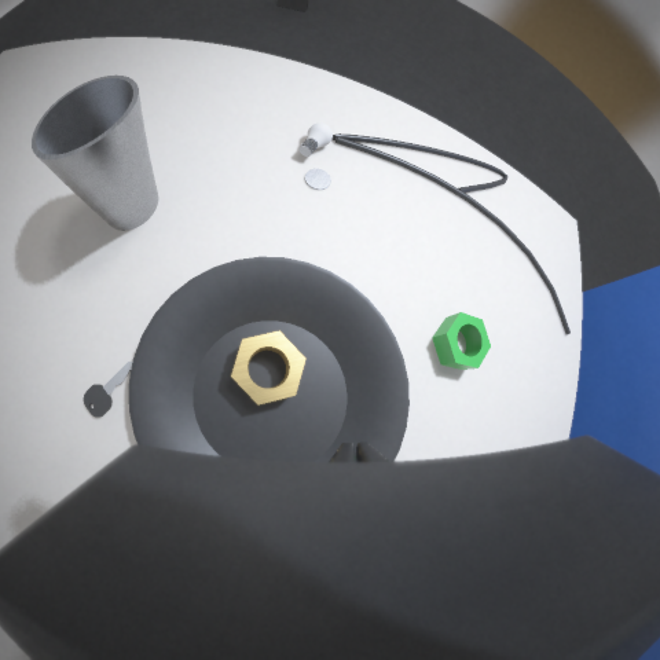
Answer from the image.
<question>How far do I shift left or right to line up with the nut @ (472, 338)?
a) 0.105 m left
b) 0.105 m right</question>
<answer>b) 0.105 m right</answer>
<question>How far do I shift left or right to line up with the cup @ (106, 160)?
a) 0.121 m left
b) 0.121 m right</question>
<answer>a) 0.121 m left</answer>
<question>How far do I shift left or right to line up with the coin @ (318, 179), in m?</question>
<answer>0.017 m left</answer>
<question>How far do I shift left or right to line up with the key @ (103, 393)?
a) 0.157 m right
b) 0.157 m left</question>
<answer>b) 0.157 m left</answer>
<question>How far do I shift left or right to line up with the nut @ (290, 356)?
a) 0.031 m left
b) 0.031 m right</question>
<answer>a) 0.031 m left</answer>
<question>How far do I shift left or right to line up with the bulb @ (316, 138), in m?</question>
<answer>0.018 m left</answer>
